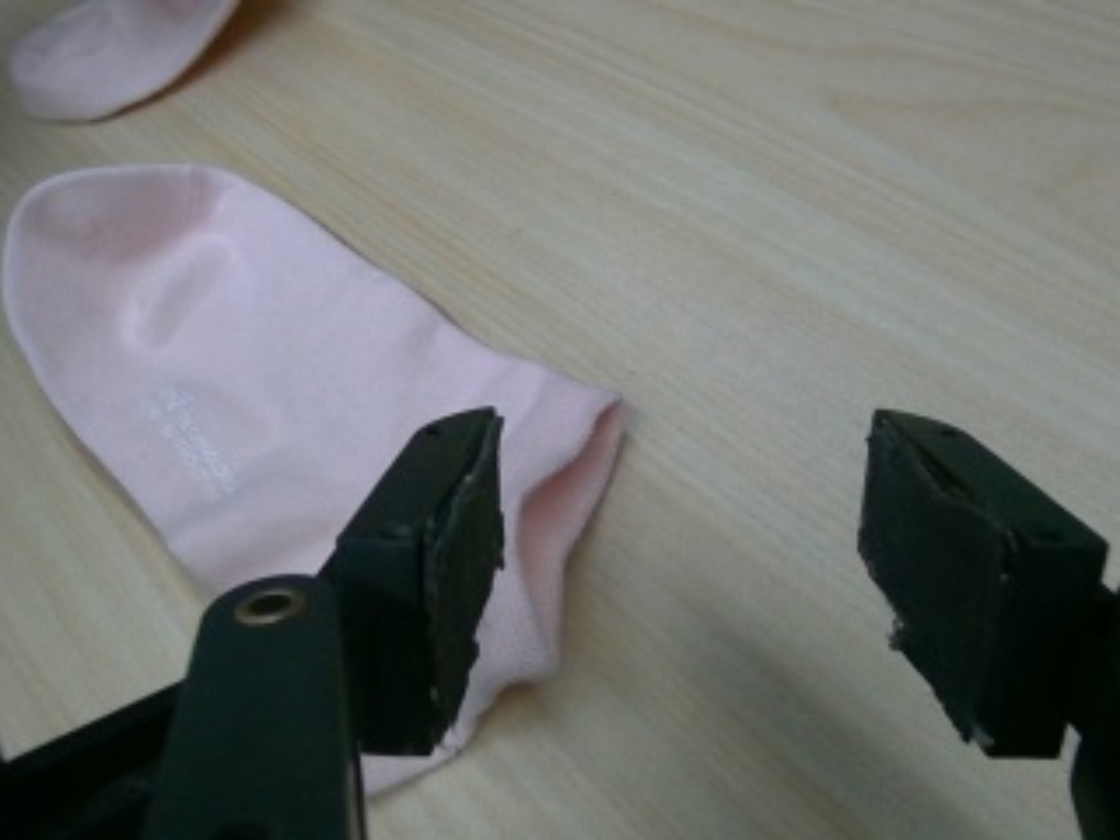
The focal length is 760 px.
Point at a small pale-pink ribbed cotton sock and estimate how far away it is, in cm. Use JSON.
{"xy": [246, 365], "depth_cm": 19.2}
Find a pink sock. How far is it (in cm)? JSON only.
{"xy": [110, 50], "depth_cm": 27.4}
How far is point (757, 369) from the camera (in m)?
0.167
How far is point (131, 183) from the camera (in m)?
0.200
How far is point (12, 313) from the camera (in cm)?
18.7
